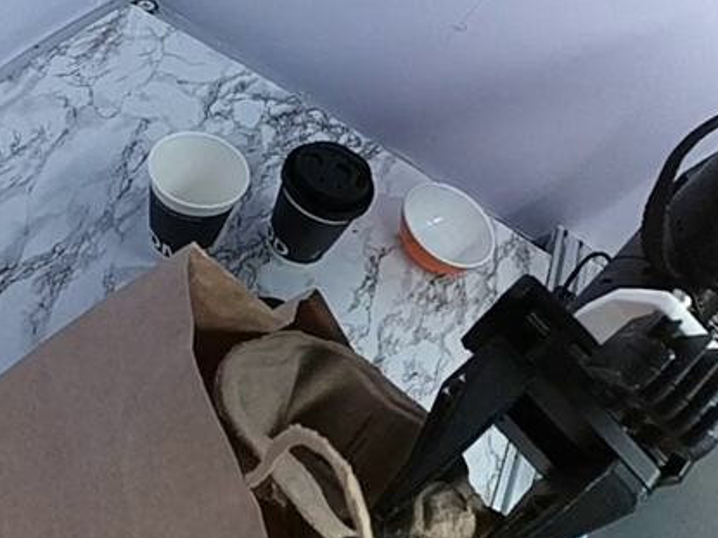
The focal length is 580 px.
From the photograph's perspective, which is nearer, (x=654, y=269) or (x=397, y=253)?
(x=654, y=269)

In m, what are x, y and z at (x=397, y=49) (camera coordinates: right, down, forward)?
(0.050, -0.290, 0.735)

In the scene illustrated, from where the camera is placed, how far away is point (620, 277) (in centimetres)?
23.5

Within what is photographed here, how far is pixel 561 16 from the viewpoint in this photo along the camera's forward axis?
2.039 ft

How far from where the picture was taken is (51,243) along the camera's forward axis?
1.662ft

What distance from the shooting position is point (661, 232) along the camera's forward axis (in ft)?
0.74

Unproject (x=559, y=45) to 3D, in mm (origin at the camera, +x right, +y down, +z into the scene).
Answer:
(244, -270, 647)

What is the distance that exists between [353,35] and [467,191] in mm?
280

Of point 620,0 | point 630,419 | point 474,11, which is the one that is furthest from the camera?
point 474,11

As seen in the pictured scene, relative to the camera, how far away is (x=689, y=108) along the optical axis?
62.7 cm

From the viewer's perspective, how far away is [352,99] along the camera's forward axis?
2.677 ft

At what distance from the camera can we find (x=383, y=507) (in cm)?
19.2

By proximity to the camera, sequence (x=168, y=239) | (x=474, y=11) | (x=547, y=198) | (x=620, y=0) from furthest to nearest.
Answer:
(x=547, y=198)
(x=474, y=11)
(x=620, y=0)
(x=168, y=239)

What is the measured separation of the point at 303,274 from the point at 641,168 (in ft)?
1.54

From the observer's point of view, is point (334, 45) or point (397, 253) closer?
point (397, 253)

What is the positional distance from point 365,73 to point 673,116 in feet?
1.36

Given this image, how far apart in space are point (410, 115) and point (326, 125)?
128mm

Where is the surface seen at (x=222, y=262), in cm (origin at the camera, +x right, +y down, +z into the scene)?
(-13.6, -0.7, 57.3)

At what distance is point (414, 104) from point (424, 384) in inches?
15.69

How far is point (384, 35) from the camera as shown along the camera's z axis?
2.387 feet

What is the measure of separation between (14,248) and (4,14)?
30.0 cm

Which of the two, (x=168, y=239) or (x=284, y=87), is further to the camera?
(x=284, y=87)

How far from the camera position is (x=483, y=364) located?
200mm
